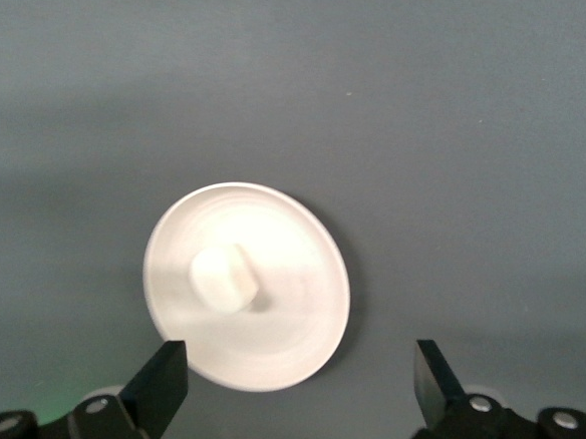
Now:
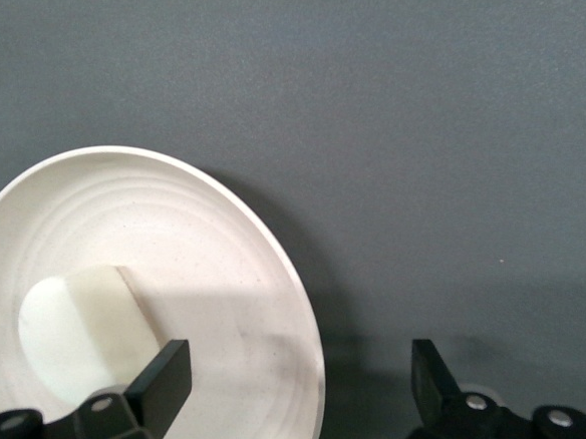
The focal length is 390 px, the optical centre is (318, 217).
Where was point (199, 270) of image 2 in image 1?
[278, 248]
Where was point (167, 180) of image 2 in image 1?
[263, 200]
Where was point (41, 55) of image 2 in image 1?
[191, 124]
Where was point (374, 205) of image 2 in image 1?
[373, 220]
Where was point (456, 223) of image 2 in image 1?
[413, 231]
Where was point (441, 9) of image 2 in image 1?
[412, 125]
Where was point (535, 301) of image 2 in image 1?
[450, 272]
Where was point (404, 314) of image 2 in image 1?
[385, 275]
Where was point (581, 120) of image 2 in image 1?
[476, 186]
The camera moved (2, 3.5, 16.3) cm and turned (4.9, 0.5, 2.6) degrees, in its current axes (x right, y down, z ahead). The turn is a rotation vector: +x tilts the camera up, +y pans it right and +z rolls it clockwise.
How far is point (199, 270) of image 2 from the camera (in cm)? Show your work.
In image 1: (278, 248)
Lens distortion: small
Without the rotation = (278, 248) rotated by (-4.9, -0.5, -2.6) degrees = (276, 284)
Parallax in x = 276 - 199 = 77 px
Pixels from centre = 276 - 318 = -42 px
Depth = (focal length * move right - pixels from centre * move ahead) / parallax = (390 * 2 - (-42) * 16.3) / 77 = (780 - (-684.6)) / 77 = 1464.6 / 77 = 19.0 cm
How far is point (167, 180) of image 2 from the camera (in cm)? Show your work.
In image 1: (263, 200)
Lens distortion: small
Without the rotation = (263, 200) rotated by (-4.9, -0.5, -2.6) degrees = (260, 236)
Parallax in x = 260 - 167 = 93 px
Pixels from centre = 260 - 318 = -58 px
Depth = (focal length * move right - pixels from centre * move ahead) / parallax = (390 * 2 - (-58) * 16.3) / 93 = (780 - (-945.4)) / 93 = 1725.4 / 93 = 18.6 cm
